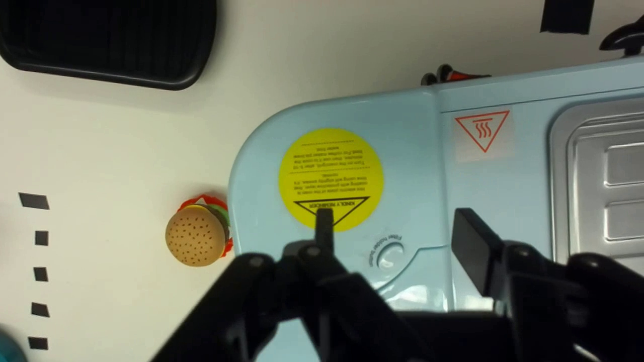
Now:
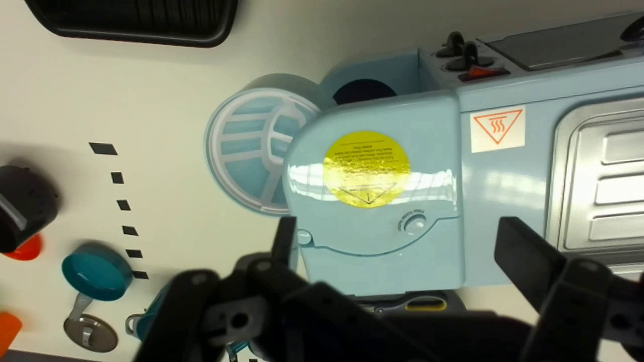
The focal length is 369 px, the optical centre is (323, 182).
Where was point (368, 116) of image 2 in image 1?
[335, 110]
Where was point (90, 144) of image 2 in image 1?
[20, 194]
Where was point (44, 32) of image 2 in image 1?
[3, 66]
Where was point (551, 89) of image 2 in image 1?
[538, 88]
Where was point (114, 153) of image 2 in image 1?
[46, 207]
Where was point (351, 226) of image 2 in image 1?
hidden
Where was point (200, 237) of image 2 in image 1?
[129, 321]
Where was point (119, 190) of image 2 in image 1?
[40, 254]
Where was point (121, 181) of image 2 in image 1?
[45, 242]
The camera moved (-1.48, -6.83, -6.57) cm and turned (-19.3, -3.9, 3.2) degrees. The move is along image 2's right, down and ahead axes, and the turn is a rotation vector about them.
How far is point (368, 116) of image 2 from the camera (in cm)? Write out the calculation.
Match in image 1: (335, 110)
Lens distortion: small
With the camera's turn undone = (335, 110) rotated by (19.3, 3.9, -3.2) degrees = (355, -36)
Shift in y = -36 - 116 = -152 px
Pixels from centre = -36 - 182 = -218 px
Depth = (focal length * move down - pixels from centre * move ahead) / shift = (369 * (-6.83) - (-218) * (-6.57)) / (-152) = (-2520.27 - 1432.26) / (-152) = -3952.53 / (-152) = 26.0 cm
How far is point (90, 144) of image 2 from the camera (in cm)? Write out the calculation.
Match in image 1: (20, 194)
Lens distortion: small
With the camera's turn undone = (20, 194) rotated by (19.3, 3.9, -3.2) degrees = (47, 85)
Shift in y = 85 - 144 = -59 px
Pixels from centre = 85 - 182 = -97 px
Depth = (focal length * move down - pixels from centre * move ahead) / shift = (369 * (-6.83) - (-97) * (-6.57)) / (-59) = (-2520.27 - 637.29) / (-59) = -3157.56 / (-59) = 53.5 cm
